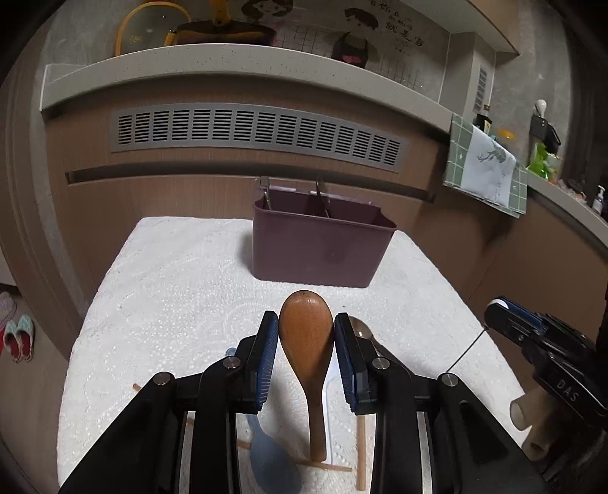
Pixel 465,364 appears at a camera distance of 10 in.
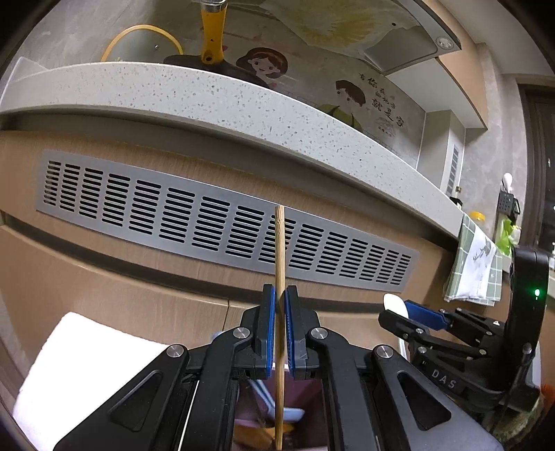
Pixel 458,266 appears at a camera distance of 12 in.
